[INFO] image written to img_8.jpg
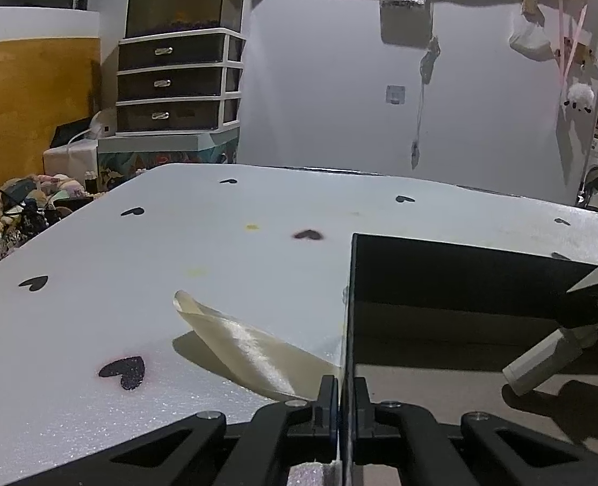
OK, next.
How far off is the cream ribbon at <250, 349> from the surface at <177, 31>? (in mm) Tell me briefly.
Somewhere around 1054 mm.
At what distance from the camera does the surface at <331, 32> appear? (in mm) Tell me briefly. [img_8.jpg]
About 1091 mm from the camera.
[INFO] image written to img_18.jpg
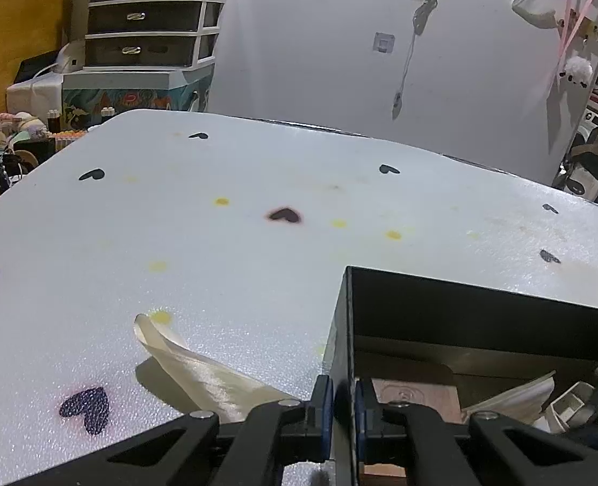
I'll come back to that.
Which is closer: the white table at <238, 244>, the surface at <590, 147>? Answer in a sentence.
It's the white table at <238, 244>.
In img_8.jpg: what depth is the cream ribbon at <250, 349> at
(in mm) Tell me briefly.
208 mm or so.
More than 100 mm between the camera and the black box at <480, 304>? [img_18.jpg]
Yes
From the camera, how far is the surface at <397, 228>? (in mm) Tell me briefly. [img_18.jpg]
Depth: 377 mm.
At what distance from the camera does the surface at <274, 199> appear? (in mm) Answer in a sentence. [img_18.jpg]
It's about 389 mm away.
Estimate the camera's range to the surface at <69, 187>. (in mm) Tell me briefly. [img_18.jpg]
Estimated at 368 mm.
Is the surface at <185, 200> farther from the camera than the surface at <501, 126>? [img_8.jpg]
No
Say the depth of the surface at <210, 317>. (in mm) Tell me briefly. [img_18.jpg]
Somewhere near 246 mm.
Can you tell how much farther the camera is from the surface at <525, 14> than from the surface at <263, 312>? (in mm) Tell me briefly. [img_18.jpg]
By about 631 mm.
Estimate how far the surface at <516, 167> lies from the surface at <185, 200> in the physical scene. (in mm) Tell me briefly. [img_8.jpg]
Somewhere around 1053 mm.
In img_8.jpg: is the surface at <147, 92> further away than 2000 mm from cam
No
